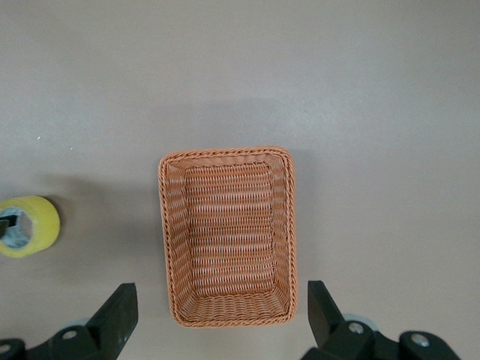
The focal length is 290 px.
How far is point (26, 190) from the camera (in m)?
0.601
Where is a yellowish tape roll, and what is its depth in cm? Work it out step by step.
Location: (35, 230)
Edges: (30, 196), (30, 254)
Size in the image = 254 − 196 = 58 px
Actual size ≈ 11.1 cm
Depth = focal length × actual size / size in the image = 290 × 11.1 / 58 = 55.5 cm
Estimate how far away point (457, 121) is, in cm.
55.0
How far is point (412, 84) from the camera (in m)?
0.545
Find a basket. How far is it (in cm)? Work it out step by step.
Location: (227, 200)
Edges: (224, 149), (234, 325)
Size in the image = √((234 − 224)² + (325 − 149)²) = 176 px
Actual size ≈ 33.3 cm
Depth = focal length × actual size / size in the image = 290 × 33.3 / 176 = 54.9 cm
